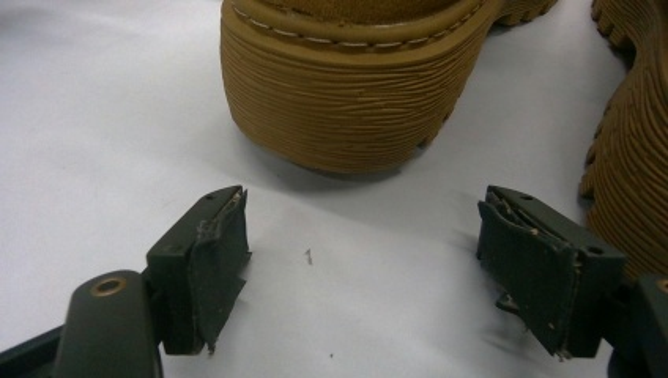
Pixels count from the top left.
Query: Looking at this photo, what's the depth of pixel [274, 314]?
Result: roughly 96 mm
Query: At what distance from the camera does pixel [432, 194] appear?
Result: roughly 121 mm
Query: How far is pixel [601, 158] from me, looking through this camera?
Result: roughly 113 mm
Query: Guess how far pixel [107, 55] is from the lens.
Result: roughly 177 mm
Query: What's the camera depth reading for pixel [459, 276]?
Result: roughly 103 mm
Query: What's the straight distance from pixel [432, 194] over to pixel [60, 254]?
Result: roughly 123 mm
